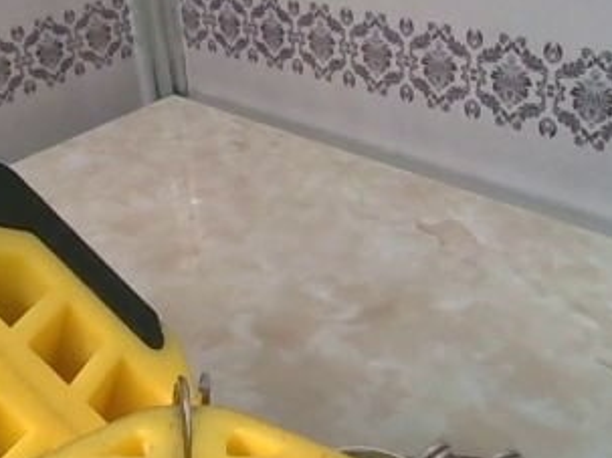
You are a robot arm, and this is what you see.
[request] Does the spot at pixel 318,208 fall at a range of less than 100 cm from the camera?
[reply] Yep.
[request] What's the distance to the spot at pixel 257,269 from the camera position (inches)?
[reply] 20.8 in.
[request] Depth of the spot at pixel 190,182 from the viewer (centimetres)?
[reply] 64.2 cm.
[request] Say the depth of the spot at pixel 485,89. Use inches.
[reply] 23.9 in.
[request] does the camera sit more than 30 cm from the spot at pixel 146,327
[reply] Nope.
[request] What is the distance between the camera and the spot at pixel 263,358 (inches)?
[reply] 17.9 in.
